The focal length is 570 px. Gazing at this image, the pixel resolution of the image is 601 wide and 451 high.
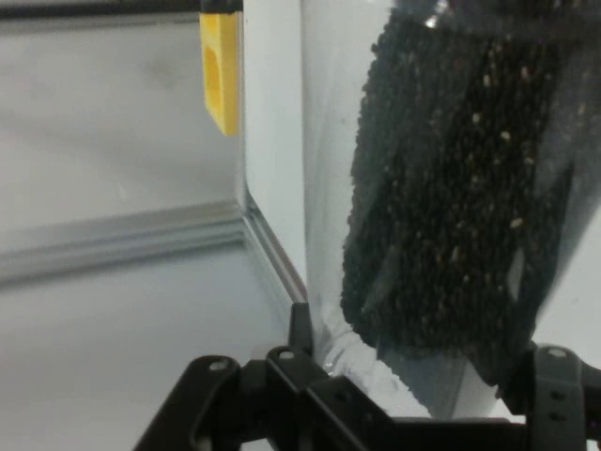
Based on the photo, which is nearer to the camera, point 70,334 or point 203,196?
point 70,334

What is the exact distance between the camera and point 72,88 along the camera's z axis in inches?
54.68

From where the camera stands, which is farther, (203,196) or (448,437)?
(203,196)

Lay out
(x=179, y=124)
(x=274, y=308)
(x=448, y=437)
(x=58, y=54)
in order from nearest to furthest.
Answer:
1. (x=448, y=437)
2. (x=274, y=308)
3. (x=179, y=124)
4. (x=58, y=54)

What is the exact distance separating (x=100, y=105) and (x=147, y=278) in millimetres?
612

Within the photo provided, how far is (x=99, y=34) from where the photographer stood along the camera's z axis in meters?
1.66

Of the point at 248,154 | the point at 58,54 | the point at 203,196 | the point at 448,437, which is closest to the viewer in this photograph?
the point at 448,437

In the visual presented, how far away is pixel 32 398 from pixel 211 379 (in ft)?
2.25

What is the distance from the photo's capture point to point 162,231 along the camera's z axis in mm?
947

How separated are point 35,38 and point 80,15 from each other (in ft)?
3.45

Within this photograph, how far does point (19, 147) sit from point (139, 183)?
265mm

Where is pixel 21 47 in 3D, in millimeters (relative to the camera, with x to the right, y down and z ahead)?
(-746, -474, 1529)

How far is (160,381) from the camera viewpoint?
29.24 inches

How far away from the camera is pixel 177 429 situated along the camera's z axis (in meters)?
0.10

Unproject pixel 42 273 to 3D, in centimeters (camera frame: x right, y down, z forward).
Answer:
(-40.1, 7.6, 89.1)

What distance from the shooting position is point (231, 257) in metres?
0.97

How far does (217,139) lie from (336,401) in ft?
4.00

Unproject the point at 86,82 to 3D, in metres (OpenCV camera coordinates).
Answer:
(-0.532, -0.355, 1.424)

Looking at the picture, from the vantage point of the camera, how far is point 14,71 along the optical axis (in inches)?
55.68

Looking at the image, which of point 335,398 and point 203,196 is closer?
point 335,398

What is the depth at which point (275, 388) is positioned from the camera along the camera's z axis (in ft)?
0.42

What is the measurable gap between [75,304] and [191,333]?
0.596 ft

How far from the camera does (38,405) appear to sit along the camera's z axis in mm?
702
